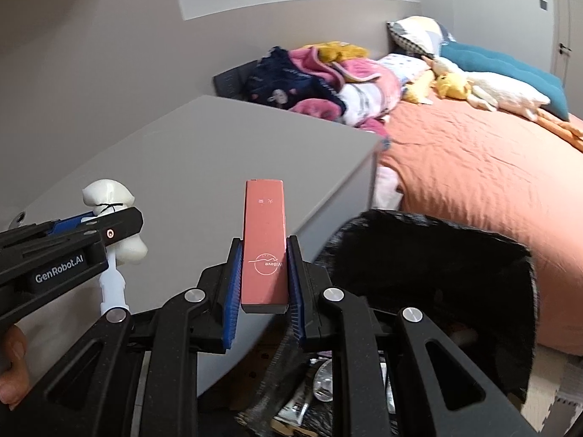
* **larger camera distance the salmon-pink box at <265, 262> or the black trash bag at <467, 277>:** the black trash bag
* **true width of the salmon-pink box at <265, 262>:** 1.9 centimetres
